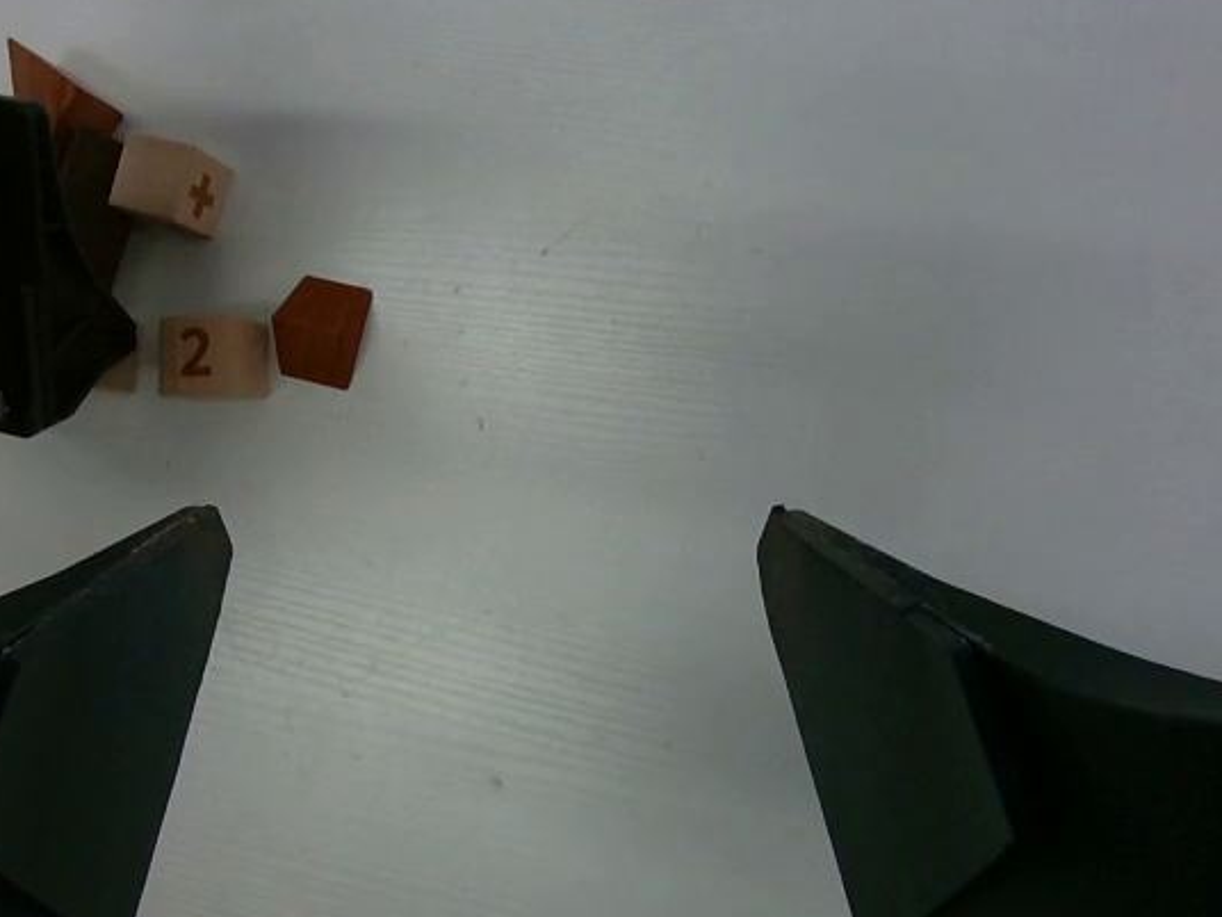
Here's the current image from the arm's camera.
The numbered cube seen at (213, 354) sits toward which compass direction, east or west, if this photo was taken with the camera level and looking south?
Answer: east
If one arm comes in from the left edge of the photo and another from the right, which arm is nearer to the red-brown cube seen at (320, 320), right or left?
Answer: left
